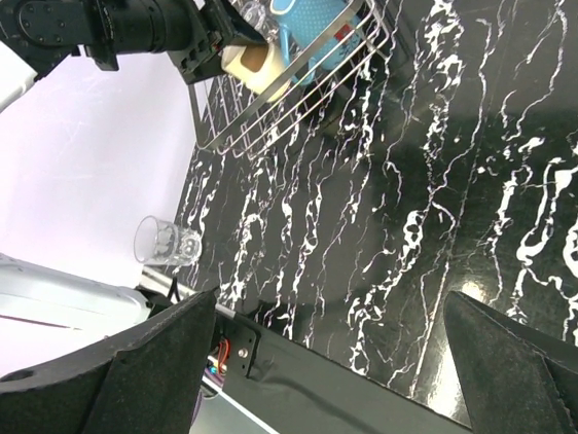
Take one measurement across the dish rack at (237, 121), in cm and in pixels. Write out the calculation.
True span: about 30.8 cm
Edge pixels: (196, 135), (389, 31)
Span in the image = sqrt((389 - 196)^2 + (135 - 31)^2) = 219 px
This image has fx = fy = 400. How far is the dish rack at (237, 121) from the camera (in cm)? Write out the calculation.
Distance = focal length * true span / span in the image = 400 * 30.8 / 219 = 56.3 cm
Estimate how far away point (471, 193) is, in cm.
42.9
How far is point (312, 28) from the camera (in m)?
0.490
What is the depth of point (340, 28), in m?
0.453
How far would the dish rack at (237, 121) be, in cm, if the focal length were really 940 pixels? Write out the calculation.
Distance = focal length * true span / span in the image = 940 * 30.8 / 219 = 132.2 cm
